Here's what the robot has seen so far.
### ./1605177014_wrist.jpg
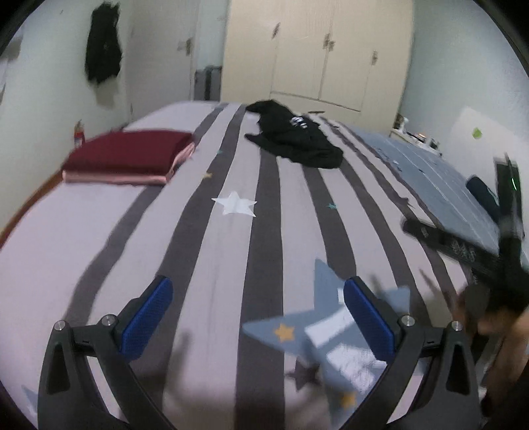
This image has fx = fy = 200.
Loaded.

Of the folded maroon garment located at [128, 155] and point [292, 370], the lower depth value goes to point [292, 370].
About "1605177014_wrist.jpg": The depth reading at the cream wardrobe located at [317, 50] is 109 centimetres.
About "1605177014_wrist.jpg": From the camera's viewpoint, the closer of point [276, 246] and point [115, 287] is point [115, 287].
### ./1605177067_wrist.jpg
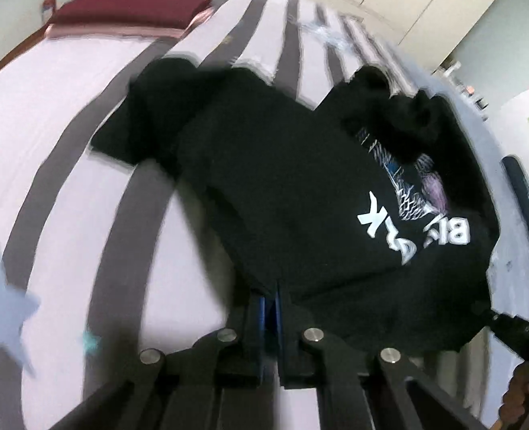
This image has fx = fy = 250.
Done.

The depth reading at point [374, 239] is 17 centimetres.
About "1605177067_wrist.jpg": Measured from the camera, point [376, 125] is 27 centimetres away.
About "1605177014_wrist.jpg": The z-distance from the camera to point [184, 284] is 19 centimetres.
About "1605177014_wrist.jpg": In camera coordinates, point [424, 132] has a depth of 129 centimetres.
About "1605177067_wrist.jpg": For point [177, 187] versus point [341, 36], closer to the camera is point [177, 187].
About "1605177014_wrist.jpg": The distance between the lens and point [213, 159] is 40 centimetres.
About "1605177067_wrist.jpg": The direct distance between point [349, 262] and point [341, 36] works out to 70 centimetres.
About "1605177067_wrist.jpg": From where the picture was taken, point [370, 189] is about 18 centimetres away.
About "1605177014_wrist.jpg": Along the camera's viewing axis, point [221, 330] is 16 centimetres out.
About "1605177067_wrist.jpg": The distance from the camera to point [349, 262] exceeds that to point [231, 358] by 9 centimetres.
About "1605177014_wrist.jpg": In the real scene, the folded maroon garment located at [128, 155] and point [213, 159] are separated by 18 centimetres, point to point.
